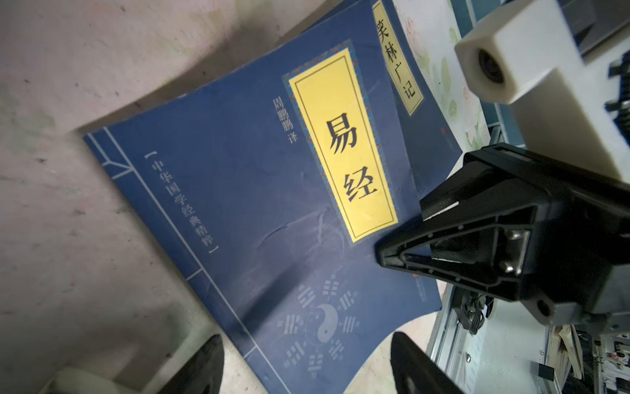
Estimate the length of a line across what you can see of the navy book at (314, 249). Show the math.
True size ≈ 17.4 cm
Edges: (229, 74), (367, 358)
Size in pixels = √((367 - 229)² + (358 - 74)²) = 316 px
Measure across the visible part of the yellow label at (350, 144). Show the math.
True size ≈ 3.1 cm
Edges: (318, 157), (373, 135)
Size in pixels = √((373 - 318)² + (157 - 135)²) = 59 px
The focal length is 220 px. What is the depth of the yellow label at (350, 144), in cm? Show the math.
Distance from the camera = focal length · true size / size in pixels = 220 · 3.1 / 59 = 11.6 cm
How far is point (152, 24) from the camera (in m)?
0.11
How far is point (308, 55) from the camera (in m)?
0.10
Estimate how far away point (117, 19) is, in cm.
9.8
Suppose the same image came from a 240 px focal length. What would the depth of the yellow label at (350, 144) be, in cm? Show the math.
Distance from the camera = focal length · true size / size in pixels = 240 · 3.1 / 59 = 12.6 cm
